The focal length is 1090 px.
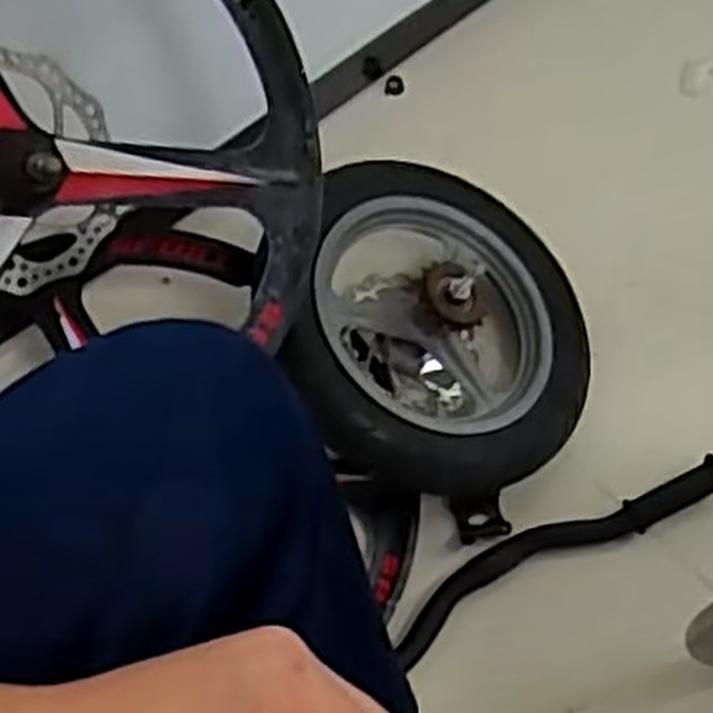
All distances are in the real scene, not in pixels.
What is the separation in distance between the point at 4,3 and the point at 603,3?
1.995 feet

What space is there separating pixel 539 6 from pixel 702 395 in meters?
0.48

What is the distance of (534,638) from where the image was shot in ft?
2.76

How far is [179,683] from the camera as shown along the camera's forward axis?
25.7 cm

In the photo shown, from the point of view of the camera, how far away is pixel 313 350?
80.0 centimetres

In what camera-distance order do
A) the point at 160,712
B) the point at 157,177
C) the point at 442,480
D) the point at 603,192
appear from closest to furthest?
the point at 160,712
the point at 157,177
the point at 442,480
the point at 603,192

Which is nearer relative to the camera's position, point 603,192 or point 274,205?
point 274,205

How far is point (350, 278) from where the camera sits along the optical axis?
961 millimetres

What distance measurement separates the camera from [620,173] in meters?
1.08

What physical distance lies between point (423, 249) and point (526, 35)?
360 millimetres

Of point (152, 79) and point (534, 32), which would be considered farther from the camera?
point (534, 32)

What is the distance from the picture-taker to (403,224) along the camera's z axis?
3.073 ft

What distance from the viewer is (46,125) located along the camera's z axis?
2.327 ft

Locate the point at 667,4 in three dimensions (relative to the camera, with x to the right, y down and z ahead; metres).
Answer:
(0.316, -0.354, 1.126)

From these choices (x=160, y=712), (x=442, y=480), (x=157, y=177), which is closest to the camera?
(x=160, y=712)

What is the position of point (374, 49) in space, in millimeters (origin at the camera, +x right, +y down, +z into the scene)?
(19, -299, 1099)

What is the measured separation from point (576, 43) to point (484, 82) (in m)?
0.11

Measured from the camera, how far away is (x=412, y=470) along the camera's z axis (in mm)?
843

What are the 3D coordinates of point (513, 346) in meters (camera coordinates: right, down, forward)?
(0.137, -0.008, 0.948)

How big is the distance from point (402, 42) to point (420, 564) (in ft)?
1.81

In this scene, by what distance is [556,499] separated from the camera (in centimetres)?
88.5

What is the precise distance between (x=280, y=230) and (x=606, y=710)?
0.44m
